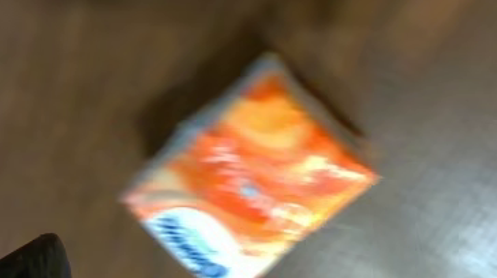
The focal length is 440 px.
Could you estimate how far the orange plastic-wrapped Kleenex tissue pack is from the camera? Around 14.4 cm
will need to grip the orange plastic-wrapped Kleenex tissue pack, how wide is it Around 7.1 cm
